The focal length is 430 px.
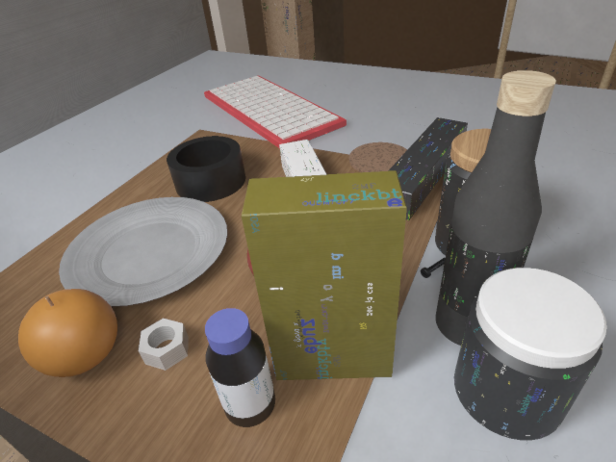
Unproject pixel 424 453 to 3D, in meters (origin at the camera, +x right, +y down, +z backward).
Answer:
(0.087, 0.165, -0.320)

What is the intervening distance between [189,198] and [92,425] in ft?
0.985

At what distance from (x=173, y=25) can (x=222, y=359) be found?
0.975 metres

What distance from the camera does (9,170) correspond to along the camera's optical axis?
71.2 cm

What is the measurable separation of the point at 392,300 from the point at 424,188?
0.899 ft

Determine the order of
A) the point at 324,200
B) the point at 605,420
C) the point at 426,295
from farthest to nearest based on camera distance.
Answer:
the point at 426,295 → the point at 605,420 → the point at 324,200

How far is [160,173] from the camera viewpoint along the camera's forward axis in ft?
2.179

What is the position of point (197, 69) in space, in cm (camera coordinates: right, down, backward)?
(-26.5, -38.7, -104.0)

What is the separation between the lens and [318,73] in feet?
3.145

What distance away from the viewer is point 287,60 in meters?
1.046

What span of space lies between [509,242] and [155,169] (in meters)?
0.539

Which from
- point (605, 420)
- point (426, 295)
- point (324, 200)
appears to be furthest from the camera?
point (426, 295)

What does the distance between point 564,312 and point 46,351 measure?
1.267ft

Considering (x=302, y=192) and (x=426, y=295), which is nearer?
(x=302, y=192)

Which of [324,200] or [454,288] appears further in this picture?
[454,288]

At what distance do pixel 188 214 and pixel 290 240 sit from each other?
1.050 ft

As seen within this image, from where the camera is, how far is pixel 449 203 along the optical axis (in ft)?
1.426

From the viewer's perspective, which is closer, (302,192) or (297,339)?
(302,192)

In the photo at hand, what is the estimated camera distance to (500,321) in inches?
10.96

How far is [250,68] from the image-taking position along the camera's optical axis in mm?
1017

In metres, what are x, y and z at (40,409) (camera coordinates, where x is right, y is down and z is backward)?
(-0.228, 0.152, -0.369)

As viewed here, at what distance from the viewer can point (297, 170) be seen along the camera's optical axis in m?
0.567

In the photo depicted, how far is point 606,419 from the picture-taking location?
0.330 m
